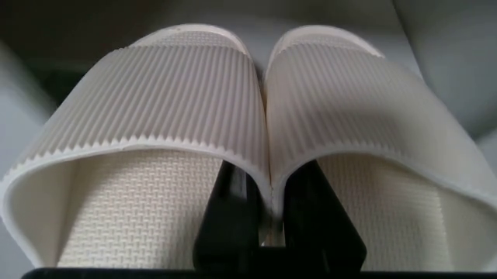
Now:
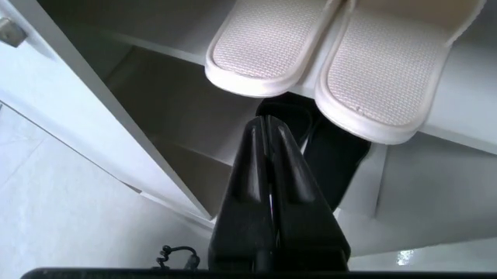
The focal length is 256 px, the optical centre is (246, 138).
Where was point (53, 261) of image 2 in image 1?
out of view
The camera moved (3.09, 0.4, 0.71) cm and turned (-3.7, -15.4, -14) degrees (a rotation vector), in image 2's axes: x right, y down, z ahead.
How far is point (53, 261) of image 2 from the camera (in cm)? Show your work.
Match in image 1: out of view, so can't triangulate
Estimated depth ≈ 73.9 cm
